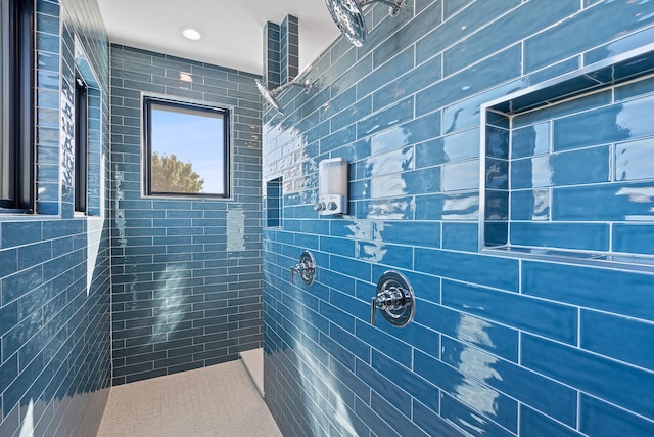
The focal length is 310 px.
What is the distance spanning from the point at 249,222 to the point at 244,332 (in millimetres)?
1006

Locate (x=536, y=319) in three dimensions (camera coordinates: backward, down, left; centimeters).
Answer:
(-63, 20, -42)

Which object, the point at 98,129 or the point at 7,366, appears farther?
the point at 98,129

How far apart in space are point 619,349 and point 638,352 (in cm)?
2

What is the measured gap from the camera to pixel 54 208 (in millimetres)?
1210

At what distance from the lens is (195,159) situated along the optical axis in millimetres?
2676

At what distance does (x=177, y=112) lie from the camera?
2617 millimetres

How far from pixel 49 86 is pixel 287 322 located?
1525mm

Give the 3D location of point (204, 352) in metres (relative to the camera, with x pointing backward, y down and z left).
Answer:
(-2.70, 1.16, 1.06)

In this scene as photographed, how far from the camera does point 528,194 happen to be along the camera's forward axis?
70cm

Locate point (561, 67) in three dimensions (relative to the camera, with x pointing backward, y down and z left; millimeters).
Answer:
(-590, -287, -445)

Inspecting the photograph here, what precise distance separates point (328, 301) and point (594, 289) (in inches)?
39.4

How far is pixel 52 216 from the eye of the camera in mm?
1194

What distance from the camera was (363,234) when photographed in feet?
3.81

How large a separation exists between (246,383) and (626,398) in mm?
2482

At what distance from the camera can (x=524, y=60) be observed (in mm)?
650

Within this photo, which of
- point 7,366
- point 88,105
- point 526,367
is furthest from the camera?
point 88,105

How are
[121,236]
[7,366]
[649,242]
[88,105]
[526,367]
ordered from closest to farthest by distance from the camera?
1. [649,242]
2. [526,367]
3. [7,366]
4. [88,105]
5. [121,236]

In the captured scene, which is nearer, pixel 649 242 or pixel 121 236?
pixel 649 242

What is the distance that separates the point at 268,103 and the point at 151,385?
2.32 metres

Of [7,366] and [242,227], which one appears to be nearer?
[7,366]

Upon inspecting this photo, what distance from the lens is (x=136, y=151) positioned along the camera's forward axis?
2.42 meters

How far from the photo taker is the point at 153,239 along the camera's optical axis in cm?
250
